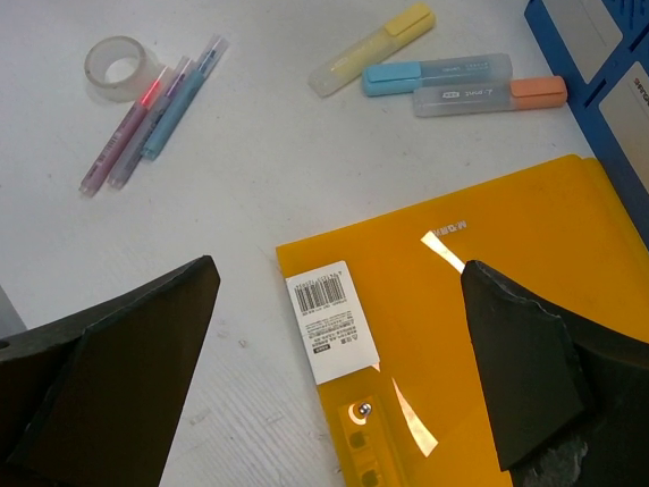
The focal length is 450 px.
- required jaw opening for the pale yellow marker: 22mm
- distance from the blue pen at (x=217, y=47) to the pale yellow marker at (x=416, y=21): 168mm
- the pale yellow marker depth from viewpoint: 358mm
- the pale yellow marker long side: 116mm
